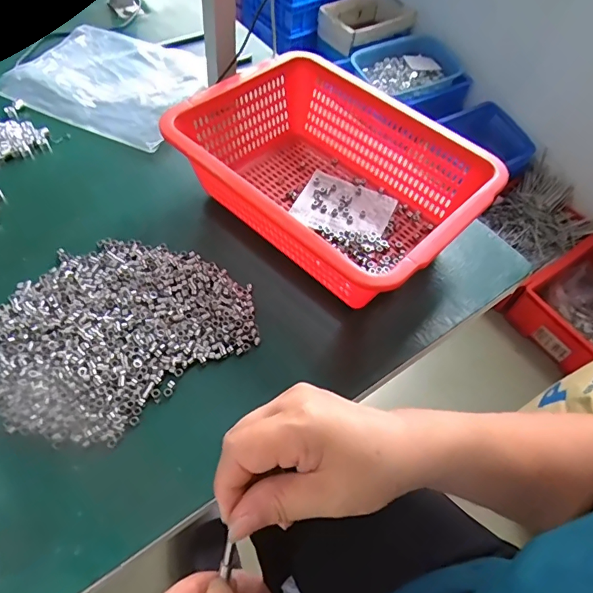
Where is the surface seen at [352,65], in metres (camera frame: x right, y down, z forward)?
(0.205, -0.838, 1.701)

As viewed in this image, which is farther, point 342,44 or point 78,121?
point 342,44

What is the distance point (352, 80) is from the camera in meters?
0.549

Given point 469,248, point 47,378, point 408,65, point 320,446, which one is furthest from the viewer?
point 408,65

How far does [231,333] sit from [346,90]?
0.328 metres

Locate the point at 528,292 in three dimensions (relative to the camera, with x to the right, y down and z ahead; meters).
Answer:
(0.659, -0.012, 1.330)

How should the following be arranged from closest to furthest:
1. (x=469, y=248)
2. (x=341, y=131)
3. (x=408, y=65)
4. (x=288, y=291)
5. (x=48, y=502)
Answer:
(x=48, y=502), (x=288, y=291), (x=469, y=248), (x=341, y=131), (x=408, y=65)

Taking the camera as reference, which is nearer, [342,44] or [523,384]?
[523,384]

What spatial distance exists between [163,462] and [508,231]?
1408 millimetres

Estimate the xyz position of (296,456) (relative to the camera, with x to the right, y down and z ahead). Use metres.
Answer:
(0.000, 0.083, 0.242)

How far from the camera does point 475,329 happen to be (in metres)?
1.371

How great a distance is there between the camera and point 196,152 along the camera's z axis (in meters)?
0.451

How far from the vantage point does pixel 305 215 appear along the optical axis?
54.5 centimetres

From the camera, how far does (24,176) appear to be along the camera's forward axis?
1.844 ft

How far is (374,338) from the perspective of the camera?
45.5 centimetres

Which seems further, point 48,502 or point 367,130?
point 367,130

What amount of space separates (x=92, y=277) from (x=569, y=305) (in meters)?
1.432

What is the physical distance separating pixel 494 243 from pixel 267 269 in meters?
0.269

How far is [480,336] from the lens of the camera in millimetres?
1354

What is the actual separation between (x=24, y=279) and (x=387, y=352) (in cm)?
36.7

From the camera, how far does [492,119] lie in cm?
164.7

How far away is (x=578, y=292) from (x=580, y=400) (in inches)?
25.91

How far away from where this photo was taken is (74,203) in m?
0.546
